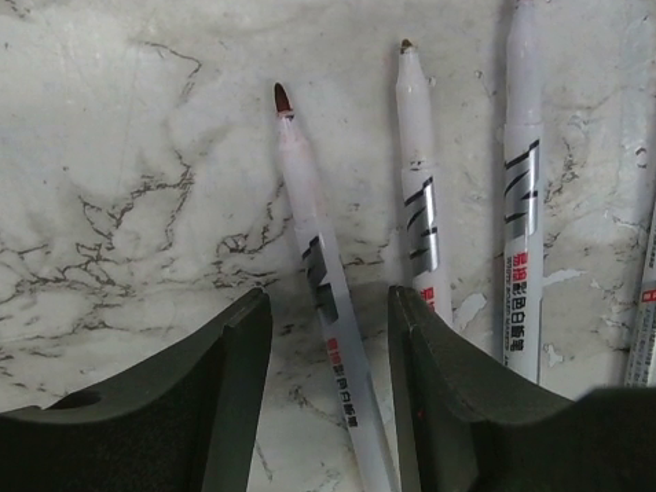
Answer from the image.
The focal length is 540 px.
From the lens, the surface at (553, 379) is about 16.4 cm away.
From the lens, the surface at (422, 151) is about 13.9 cm away.
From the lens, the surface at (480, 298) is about 15.5 cm away.
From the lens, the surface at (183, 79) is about 13.4 cm away.
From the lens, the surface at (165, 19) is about 12.9 cm away.
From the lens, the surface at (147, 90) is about 13.4 cm away.
